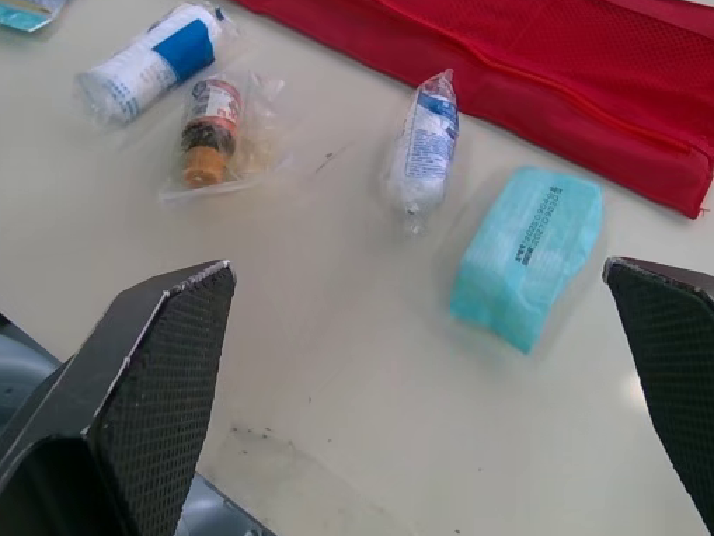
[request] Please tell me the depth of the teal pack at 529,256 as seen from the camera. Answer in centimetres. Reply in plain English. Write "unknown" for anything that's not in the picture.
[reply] The distance from the camera to the teal pack at 529,256 is 23.3 cm.
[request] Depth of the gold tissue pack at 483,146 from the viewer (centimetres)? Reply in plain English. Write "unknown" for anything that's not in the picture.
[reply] unknown
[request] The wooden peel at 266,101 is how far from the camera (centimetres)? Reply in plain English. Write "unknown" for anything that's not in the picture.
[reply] unknown
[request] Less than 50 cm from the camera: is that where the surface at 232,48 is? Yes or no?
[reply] Yes
